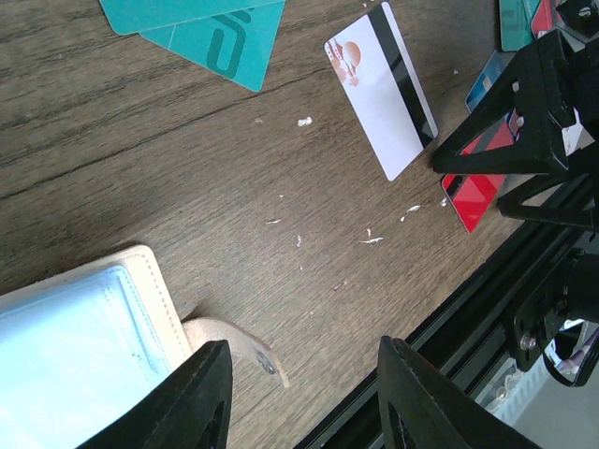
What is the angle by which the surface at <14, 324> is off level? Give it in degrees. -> 19°.
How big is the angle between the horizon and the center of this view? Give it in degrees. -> 57°.
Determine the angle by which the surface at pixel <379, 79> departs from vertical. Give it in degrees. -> 90°.
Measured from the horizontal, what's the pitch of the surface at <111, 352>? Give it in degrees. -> 3°.
